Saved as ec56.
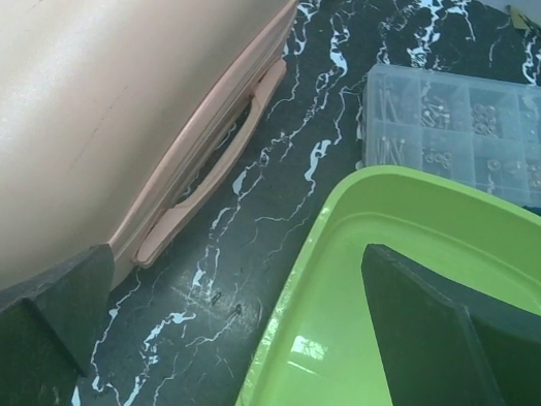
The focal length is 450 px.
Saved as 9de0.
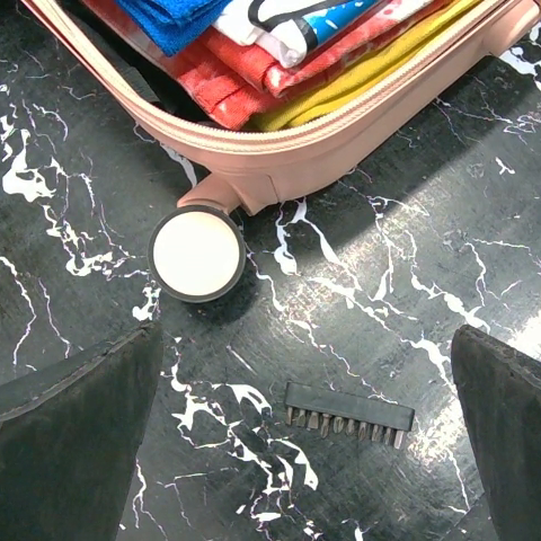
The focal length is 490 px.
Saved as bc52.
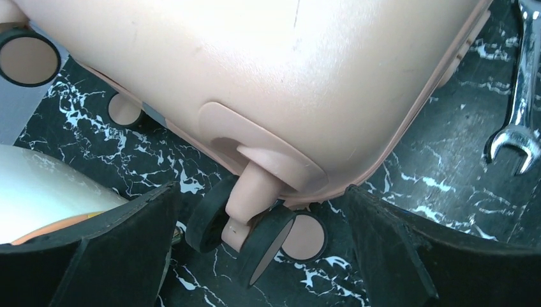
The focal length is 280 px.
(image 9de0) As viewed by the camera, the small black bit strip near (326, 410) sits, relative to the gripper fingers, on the right.
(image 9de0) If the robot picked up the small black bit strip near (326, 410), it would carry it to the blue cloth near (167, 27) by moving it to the left in the frame.
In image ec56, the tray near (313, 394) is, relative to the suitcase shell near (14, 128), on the right.
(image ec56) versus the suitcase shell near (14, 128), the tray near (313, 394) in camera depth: farther
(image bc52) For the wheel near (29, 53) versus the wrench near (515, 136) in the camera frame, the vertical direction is up.
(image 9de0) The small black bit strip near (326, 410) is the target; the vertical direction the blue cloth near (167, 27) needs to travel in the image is down.
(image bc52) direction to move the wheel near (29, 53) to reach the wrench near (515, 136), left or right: right
